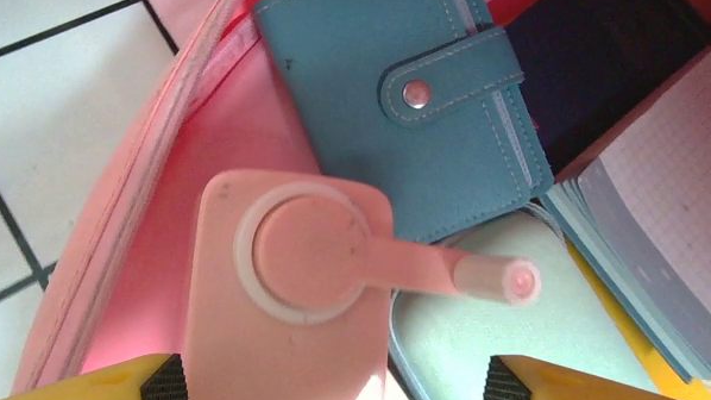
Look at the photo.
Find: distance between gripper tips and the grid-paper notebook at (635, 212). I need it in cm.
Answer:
Distance is 14.7 centimeters.
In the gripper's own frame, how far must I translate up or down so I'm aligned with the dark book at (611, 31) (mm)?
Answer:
For the arm to point straight at the dark book at (611, 31), its up/down shift in the gripper's frame is 49 millimeters up.
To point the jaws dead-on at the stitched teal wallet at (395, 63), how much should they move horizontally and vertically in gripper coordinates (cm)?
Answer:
Shift 2.1 centimeters to the right and 4.5 centimeters up.
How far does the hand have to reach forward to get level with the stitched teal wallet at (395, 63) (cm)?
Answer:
9.7 centimeters ahead.
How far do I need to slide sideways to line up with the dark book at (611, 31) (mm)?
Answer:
It comes to 126 millimeters to the right.
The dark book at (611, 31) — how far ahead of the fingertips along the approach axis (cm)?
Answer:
Approx. 15.7 centimeters.
